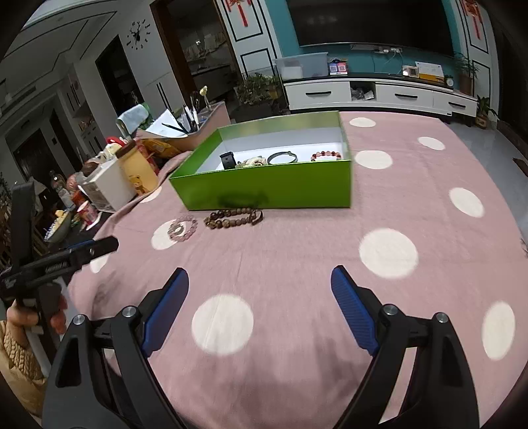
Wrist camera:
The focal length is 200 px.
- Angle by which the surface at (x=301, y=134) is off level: 89°
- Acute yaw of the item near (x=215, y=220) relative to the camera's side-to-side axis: 6°
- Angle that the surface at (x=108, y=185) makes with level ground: 90°
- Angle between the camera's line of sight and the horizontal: 42°
